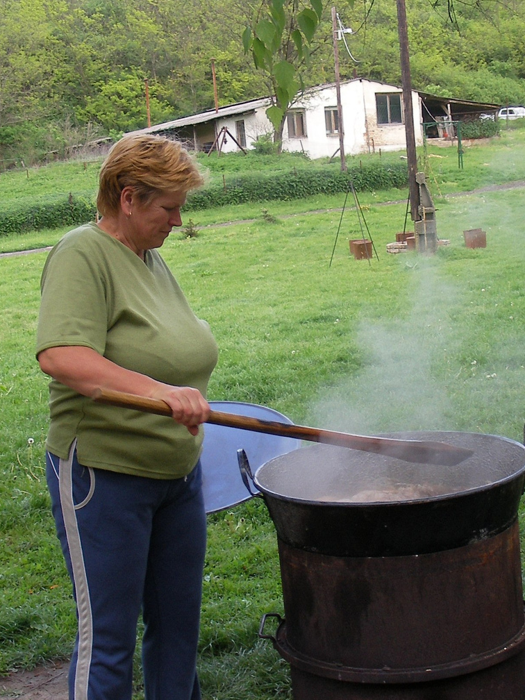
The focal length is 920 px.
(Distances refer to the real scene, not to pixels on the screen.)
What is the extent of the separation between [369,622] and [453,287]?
8.92 m

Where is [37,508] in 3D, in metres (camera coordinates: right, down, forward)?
(-1.28, 0.91, 5.31)

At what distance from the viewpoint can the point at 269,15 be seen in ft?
8.33

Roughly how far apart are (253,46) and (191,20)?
5284 centimetres

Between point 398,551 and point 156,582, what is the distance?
0.84 m

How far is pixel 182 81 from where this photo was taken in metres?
52.3

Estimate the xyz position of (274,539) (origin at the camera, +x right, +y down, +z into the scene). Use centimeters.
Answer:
(6, 94, 454)

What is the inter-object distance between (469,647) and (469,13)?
3.24 m

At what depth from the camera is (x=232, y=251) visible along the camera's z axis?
16.7 meters

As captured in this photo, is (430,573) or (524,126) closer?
(430,573)

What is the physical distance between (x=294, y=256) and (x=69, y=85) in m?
43.8

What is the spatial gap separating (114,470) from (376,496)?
846mm

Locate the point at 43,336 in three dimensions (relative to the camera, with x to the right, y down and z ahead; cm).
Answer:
(-54, -3, 233)

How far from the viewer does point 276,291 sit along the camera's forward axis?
462 inches

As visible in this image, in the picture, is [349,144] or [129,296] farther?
[349,144]

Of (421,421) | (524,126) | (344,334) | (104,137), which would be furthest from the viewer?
(104,137)

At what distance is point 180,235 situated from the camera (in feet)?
68.1

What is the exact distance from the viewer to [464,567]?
7.55 ft

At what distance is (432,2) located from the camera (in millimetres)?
3115

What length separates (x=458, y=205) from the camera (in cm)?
2177

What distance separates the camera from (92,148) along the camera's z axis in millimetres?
47102

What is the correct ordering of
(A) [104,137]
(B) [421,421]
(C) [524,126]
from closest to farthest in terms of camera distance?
(B) [421,421]
(C) [524,126]
(A) [104,137]

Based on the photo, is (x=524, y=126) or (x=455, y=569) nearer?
(x=455, y=569)
